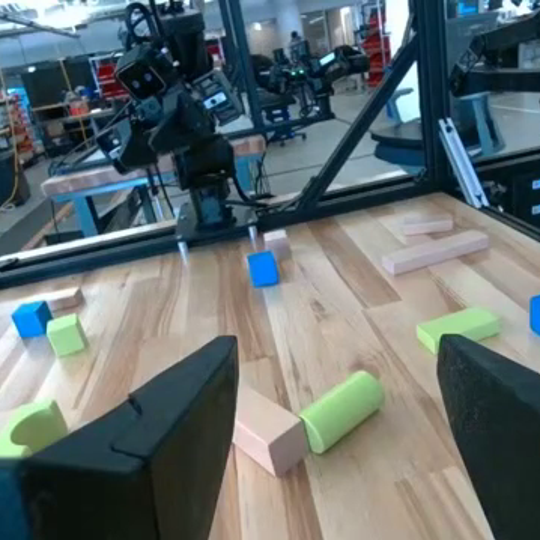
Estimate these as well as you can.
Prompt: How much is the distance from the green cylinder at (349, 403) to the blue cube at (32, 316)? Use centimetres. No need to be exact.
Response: Estimated: 41 cm.

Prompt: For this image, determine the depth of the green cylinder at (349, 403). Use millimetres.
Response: Roughly 324 mm.

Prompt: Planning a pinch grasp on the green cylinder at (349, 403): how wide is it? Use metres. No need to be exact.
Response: Maybe 0.03 m.

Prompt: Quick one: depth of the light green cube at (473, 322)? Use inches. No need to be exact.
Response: 16 in.

